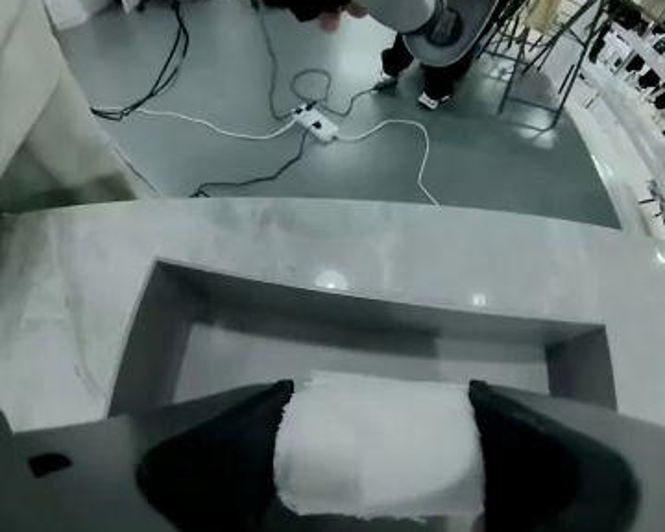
Question: Please determine how far apart point (632, 200) and point (495, 135) are. (Unit: inches)
Answer: Roughly 52.6 in.

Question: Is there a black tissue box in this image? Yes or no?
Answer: No.

Question: Between the shallow grey open box at (348, 333) and point (344, 213), how far is it? (Unit: inches)
Answer: Roughly 3.3 in.

